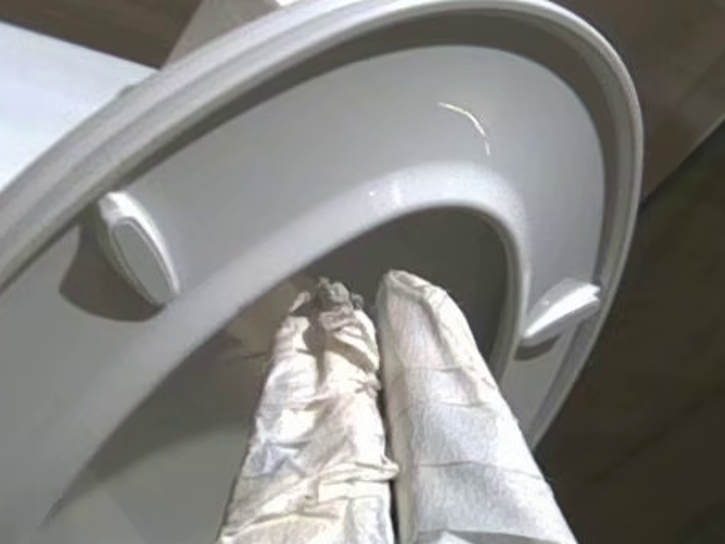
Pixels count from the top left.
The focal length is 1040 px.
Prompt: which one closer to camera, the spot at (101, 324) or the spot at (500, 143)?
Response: spot at (101, 324)

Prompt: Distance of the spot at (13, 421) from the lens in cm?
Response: 33.0

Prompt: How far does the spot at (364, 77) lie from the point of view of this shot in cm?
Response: 33.1

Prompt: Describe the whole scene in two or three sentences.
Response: Two wrapped gripper fingers reach up from the bottom of the view towards a glossy white, curved ring that looks like the underside of a toilet seat. Two small pale bumpers stick out from the ring, one on each side. Brownish surfaces are visible around it, with a bright white area at the upper left.

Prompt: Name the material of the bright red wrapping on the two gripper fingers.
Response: The wrapping is whitish, not red; it looks like tape.

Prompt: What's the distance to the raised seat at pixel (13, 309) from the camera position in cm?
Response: 31.0

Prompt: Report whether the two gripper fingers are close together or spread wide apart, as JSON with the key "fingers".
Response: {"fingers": "close together"}

